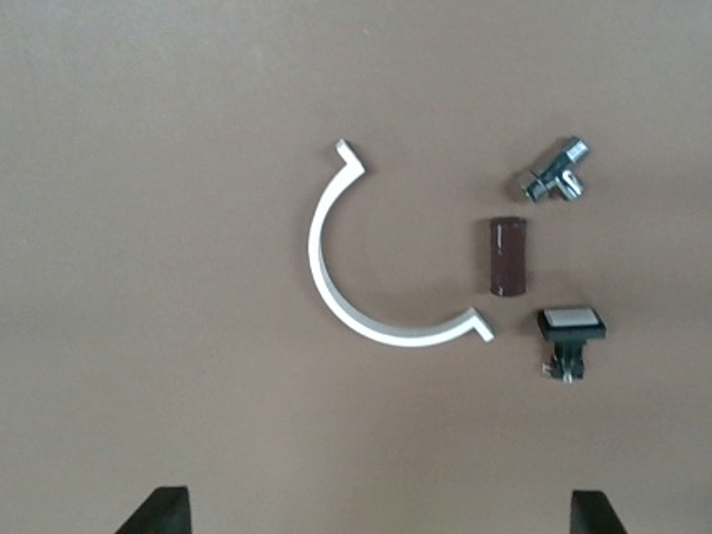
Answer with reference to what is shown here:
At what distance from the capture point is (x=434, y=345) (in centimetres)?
55.6

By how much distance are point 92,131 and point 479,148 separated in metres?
0.299

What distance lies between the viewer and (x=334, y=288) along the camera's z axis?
1.757 ft

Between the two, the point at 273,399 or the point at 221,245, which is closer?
the point at 221,245

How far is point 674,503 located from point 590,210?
0.305 meters

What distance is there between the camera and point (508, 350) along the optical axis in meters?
0.555

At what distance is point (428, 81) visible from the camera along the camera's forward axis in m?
0.498

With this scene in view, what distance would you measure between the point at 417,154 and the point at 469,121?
0.158 feet

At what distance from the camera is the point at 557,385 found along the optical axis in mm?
562

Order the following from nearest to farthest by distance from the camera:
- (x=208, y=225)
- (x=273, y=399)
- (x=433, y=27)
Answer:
(x=433, y=27), (x=208, y=225), (x=273, y=399)

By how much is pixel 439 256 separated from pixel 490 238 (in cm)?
4.4

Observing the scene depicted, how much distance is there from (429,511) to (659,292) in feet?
0.955

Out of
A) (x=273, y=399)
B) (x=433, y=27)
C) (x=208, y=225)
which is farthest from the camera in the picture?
(x=273, y=399)

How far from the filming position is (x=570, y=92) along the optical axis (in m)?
0.495

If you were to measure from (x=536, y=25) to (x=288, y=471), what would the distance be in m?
0.434

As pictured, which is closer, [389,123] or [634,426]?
[389,123]

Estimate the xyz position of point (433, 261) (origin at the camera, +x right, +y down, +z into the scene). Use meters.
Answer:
(0.064, -0.004, 0.536)

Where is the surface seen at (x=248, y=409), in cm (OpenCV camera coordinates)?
(-9.3, 12.6, 58.0)

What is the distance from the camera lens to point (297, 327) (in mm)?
557

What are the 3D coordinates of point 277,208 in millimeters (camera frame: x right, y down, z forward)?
(-62, -47, 530)

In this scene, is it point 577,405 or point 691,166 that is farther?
point 577,405

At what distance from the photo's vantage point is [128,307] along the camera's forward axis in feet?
1.835

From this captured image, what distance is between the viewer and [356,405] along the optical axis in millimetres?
575
